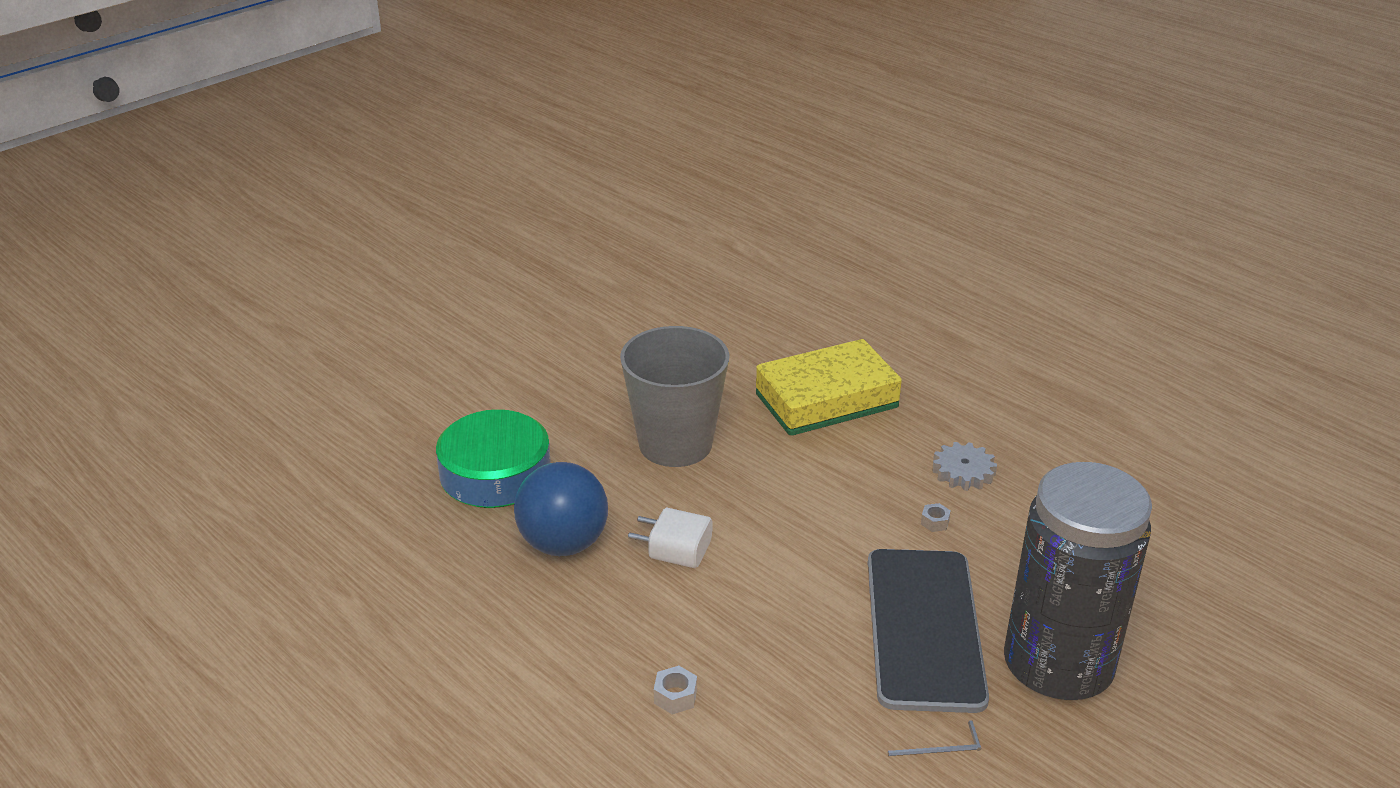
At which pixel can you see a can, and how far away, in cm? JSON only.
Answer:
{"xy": [490, 456], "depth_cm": 104.6}

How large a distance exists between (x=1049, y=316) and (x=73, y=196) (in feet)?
3.24

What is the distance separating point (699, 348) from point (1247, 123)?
0.85m

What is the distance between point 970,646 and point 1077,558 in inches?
5.12

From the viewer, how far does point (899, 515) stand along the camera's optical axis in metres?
1.05

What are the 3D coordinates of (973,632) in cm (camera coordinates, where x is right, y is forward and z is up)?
(18.2, 93.7, -15.9)

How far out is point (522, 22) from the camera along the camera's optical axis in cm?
185.1

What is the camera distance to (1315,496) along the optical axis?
1.07m

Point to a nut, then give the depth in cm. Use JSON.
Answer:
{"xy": [939, 519], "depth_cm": 102.7}

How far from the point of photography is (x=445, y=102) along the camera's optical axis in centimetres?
164.4

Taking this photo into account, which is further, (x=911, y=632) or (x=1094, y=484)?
(x=911, y=632)

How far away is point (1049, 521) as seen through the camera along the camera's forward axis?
83.2 centimetres

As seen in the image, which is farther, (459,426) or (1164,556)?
(459,426)

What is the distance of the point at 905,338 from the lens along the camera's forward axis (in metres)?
1.24

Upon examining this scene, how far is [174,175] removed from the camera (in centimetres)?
149.1

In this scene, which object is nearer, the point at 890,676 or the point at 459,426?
the point at 890,676

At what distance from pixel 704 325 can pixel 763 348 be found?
63 millimetres

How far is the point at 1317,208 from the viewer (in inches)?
56.66

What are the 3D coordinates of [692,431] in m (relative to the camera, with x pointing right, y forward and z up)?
(-0.006, 1.069, -0.028)
